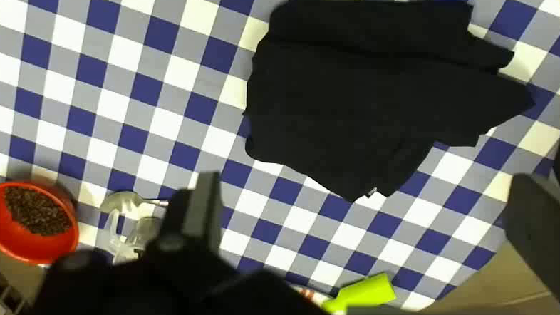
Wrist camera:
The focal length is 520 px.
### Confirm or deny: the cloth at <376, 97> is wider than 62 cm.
no

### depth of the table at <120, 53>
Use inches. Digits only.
29.2

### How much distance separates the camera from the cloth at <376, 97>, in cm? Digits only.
68.8

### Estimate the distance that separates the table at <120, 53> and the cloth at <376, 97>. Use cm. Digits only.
36.1

